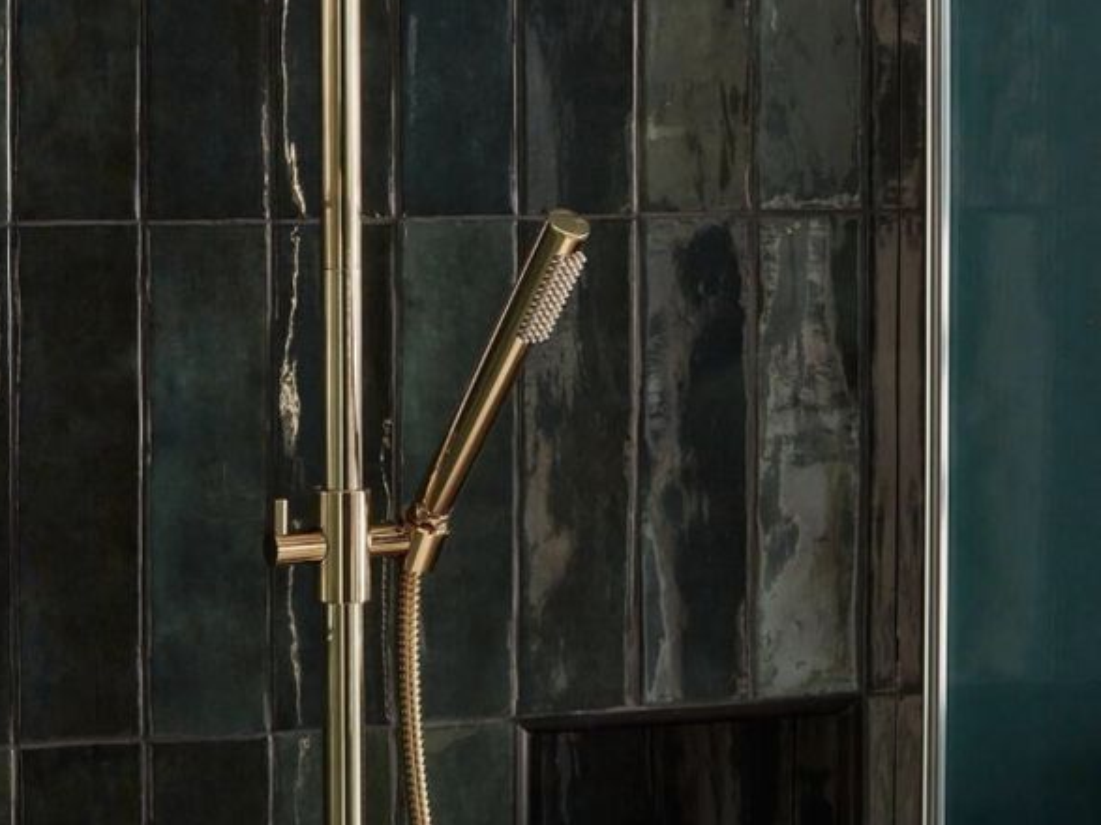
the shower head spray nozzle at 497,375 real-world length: 20.4 cm
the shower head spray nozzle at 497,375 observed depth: 183.6 cm
